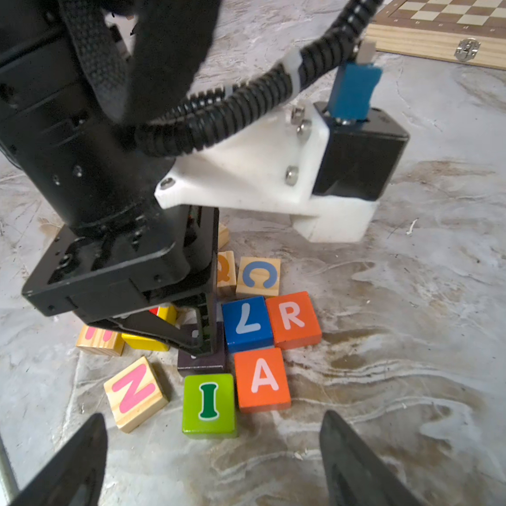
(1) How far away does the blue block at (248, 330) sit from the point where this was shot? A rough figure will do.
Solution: About 19 cm.
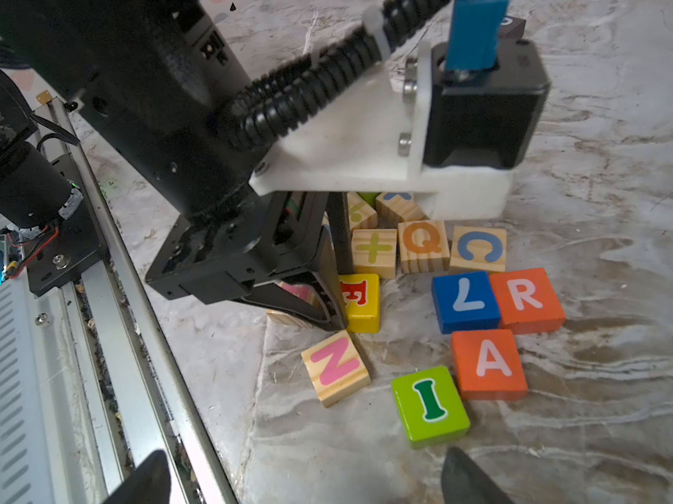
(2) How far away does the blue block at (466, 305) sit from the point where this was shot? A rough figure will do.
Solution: About 19 cm.
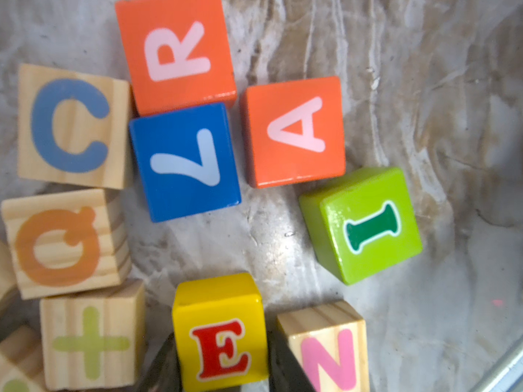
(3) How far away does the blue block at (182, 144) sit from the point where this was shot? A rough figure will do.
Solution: About 7 cm.
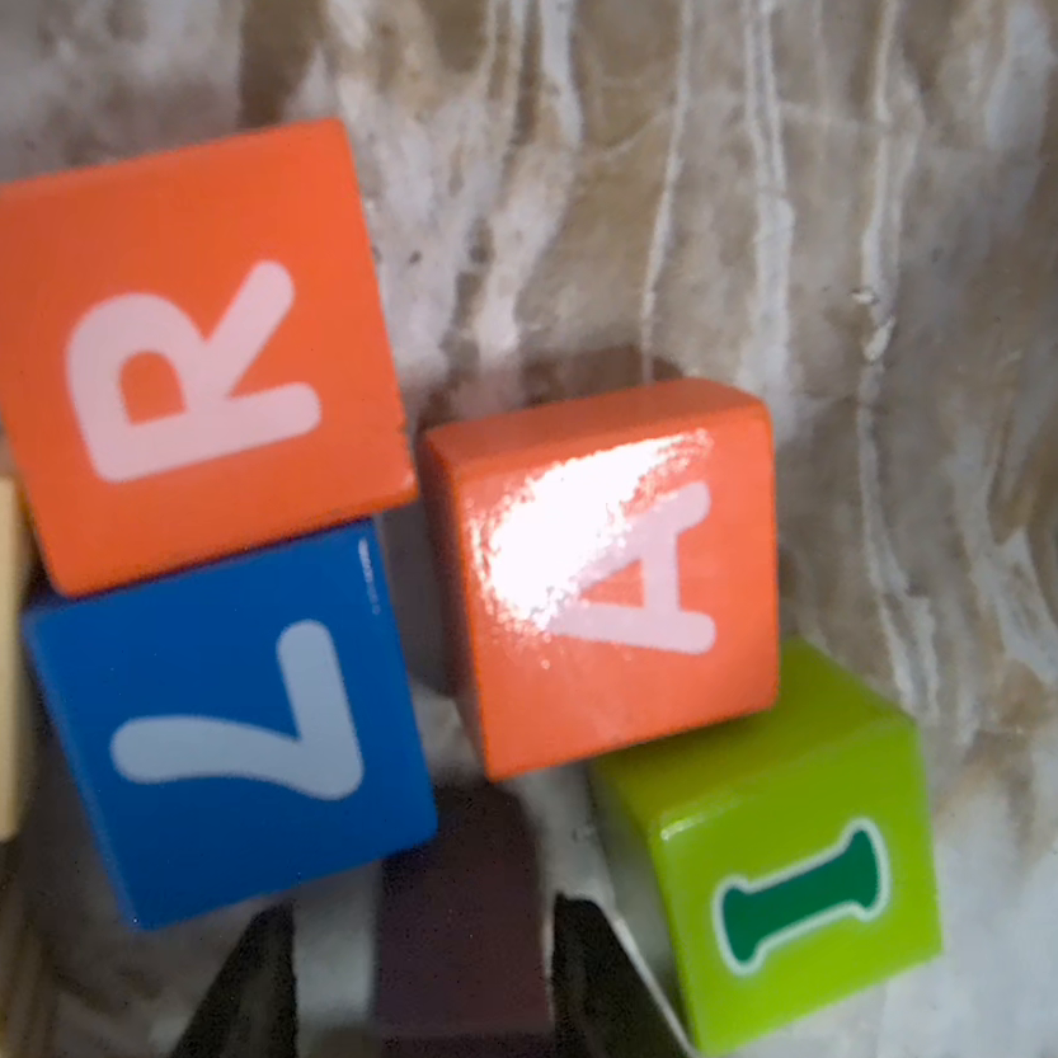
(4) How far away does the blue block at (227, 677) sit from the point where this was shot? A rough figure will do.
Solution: About 7 cm.
